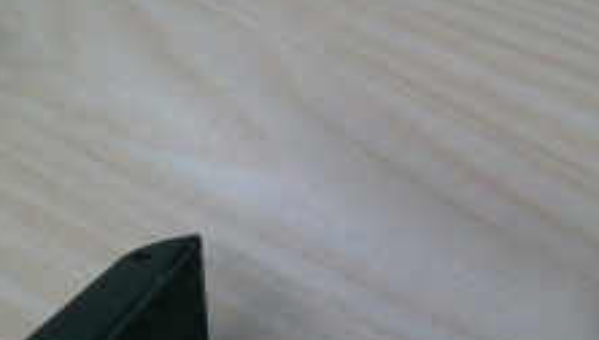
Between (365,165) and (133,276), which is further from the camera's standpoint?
(365,165)

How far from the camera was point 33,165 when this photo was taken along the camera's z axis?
13.3cm

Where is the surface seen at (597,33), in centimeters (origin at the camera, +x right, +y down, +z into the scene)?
(7.2, -3.3, 13.7)

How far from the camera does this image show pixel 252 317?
108mm

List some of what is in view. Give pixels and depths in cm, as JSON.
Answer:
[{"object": "table", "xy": [454, 106], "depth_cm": 13.0}]

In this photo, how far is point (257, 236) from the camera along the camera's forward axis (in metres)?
0.117

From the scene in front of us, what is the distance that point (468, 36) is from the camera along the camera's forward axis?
141mm

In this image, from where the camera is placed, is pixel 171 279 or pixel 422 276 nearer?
pixel 171 279

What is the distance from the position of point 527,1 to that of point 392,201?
67 mm

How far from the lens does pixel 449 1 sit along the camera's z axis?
0.148 meters

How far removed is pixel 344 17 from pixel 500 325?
3.32 inches

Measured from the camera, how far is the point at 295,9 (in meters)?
0.151

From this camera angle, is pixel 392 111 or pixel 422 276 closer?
pixel 422 276

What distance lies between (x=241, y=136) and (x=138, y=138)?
0.022m

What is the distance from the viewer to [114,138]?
13.4 centimetres

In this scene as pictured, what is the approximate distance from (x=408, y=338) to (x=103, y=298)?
0.178 feet

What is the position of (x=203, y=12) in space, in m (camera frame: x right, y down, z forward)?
(-0.023, -0.039, 0.154)

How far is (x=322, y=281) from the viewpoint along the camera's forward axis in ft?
0.362
